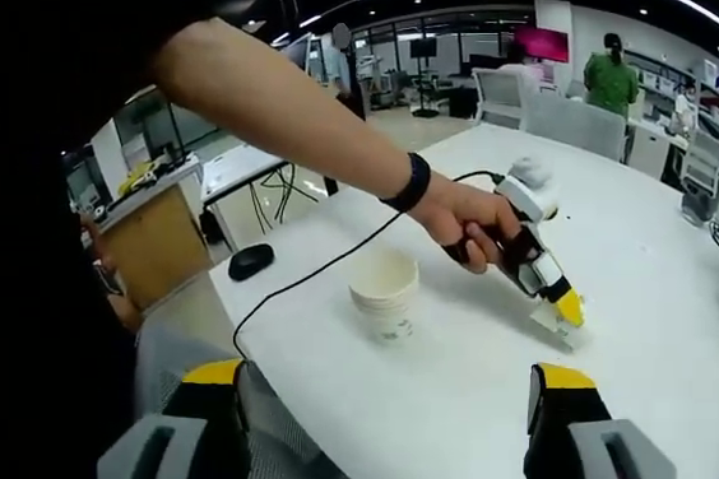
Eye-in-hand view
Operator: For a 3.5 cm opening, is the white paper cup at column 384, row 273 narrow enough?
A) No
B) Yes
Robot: A
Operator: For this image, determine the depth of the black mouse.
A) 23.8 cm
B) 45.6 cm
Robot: B
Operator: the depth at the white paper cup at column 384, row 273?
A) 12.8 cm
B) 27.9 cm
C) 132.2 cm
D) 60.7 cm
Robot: B
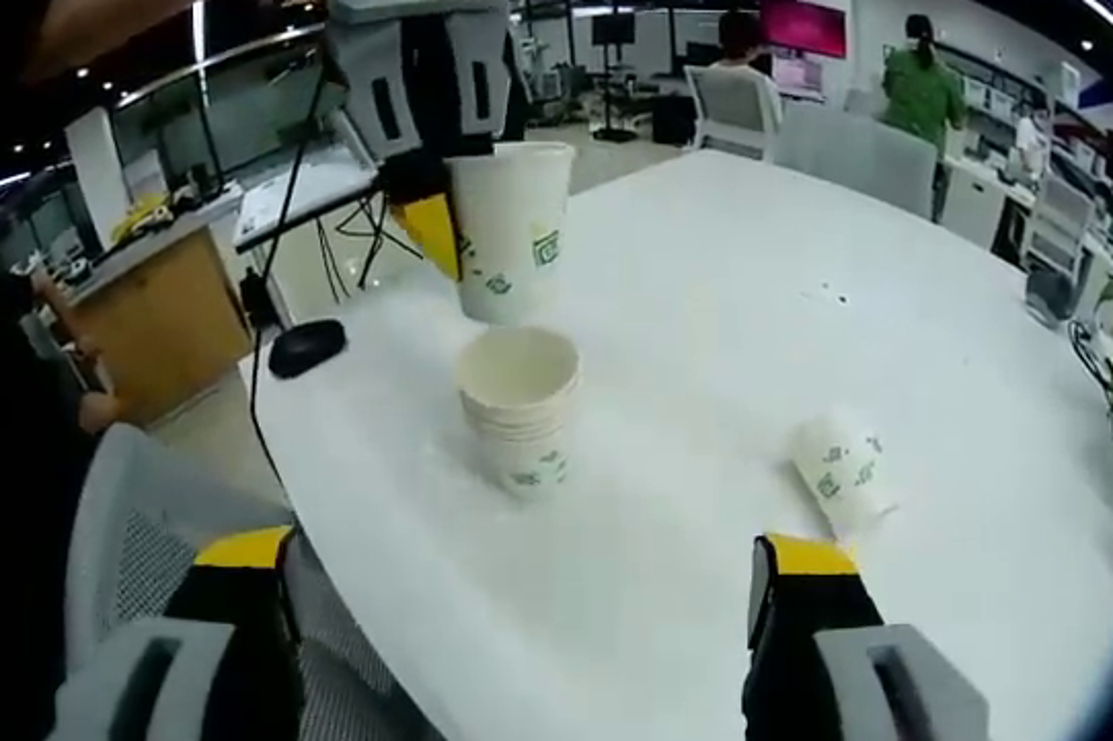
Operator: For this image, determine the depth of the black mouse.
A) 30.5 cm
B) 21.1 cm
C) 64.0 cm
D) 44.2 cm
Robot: D
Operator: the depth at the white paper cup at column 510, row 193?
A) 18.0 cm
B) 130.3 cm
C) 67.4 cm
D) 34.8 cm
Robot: A
